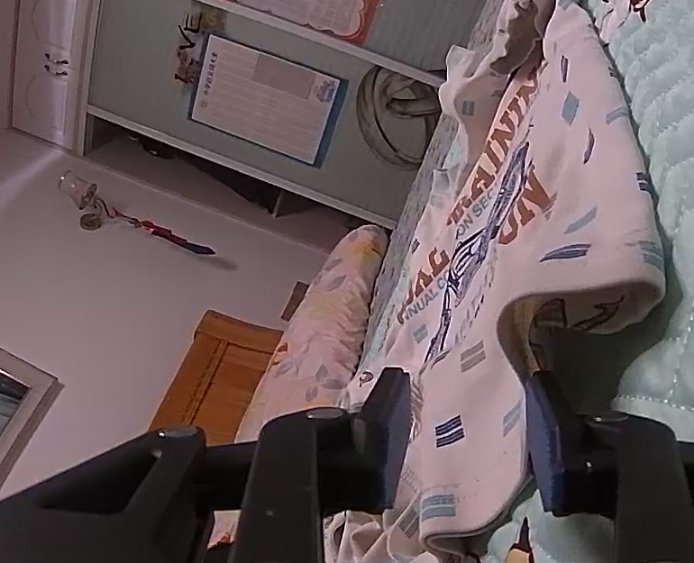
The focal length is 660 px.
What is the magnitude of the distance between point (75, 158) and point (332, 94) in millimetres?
1334

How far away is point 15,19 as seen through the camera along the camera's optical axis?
107.15 inches

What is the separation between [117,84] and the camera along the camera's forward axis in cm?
284.3

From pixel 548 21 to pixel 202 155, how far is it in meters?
2.732

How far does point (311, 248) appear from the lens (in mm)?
3073

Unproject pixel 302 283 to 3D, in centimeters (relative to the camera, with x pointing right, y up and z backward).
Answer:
(-19.1, -0.9, -288.0)

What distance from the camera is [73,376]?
2200 mm

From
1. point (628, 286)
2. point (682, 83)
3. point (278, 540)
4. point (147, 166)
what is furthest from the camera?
point (147, 166)

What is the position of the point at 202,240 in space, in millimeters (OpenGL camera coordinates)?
(-629, 166, -2877)

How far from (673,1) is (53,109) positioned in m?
3.245

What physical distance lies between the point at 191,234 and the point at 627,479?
9.537 feet

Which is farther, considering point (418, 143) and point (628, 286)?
point (418, 143)

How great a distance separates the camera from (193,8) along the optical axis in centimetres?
256.1

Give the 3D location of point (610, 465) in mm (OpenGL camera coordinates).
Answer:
(35, -26, -85)

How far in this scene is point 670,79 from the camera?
7.06 inches

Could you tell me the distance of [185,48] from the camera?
2.672m

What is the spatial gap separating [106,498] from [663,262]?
12.5cm

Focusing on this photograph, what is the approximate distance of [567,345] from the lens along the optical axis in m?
0.177

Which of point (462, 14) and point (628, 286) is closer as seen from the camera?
point (628, 286)

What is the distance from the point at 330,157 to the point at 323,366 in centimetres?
142.3

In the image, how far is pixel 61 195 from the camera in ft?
9.376

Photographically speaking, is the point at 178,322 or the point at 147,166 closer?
the point at 178,322

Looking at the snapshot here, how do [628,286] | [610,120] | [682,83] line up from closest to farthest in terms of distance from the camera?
1. [628,286]
2. [682,83]
3. [610,120]
